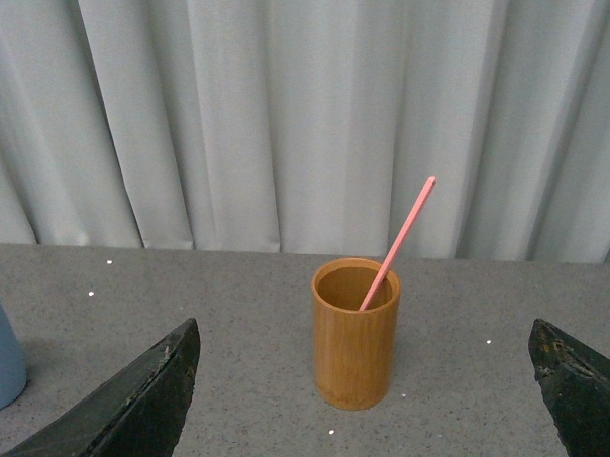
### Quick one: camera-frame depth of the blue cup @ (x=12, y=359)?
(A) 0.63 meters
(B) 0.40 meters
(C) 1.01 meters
(B)

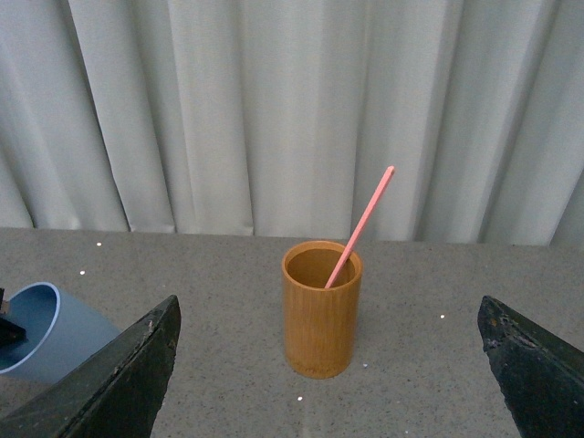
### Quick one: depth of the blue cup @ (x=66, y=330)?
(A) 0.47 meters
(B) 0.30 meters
(B)

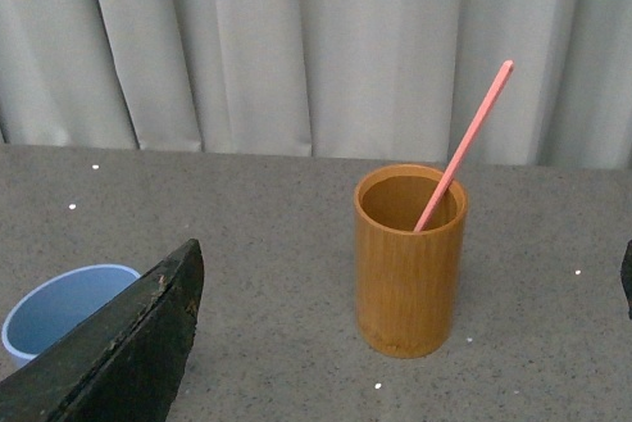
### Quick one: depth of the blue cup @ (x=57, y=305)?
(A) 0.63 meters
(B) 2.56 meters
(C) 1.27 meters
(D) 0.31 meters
(D)

